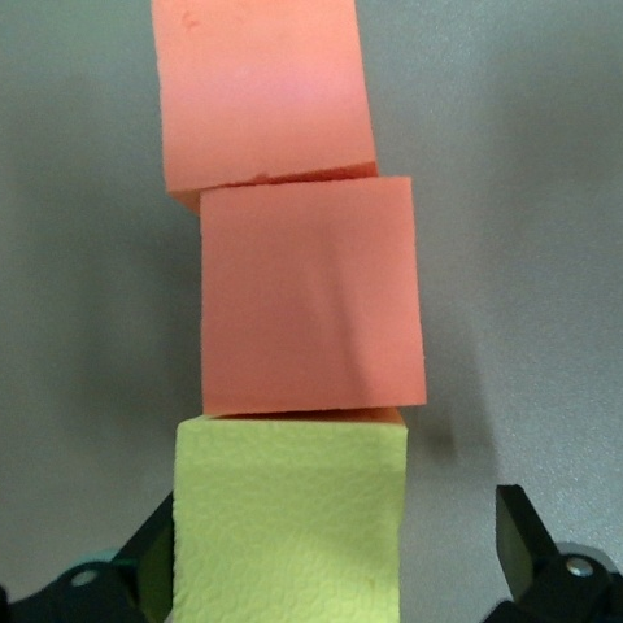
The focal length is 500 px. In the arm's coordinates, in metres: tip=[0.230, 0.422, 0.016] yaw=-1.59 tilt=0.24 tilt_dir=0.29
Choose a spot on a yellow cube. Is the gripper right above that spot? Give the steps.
Yellow cube: at (290, 519)
Where the gripper would land: (350, 496)
Gap right in the picture: about -0.008 m
Gap up in the picture: about 0.005 m (measured parallel to the ground, though from here the point appears below the landing spot)
Picture right, in the arm's axes = (cos(yaw), sin(yaw)) = (cos(-1.59), sin(-1.59)) = (-0.019, -1.000)
Picture up, in the arm's axes = (-sin(yaw), cos(yaw)) = (1.000, -0.019)
Move = gap right * picture right + gap up * picture up = -0.008 * (-0.019, -1.000) + 0.005 * (1.000, -0.019) = (0.005, 0.008) m
Goal = tip + move = (0.230, 0.422) + (0.005, 0.008) = (0.235, 0.430) m
Distance to move = sqrt(0.005^2 + 0.008^2) = 0.009 m
Lined up (within 0.02 m)? 0.009 < 0.02, so yes
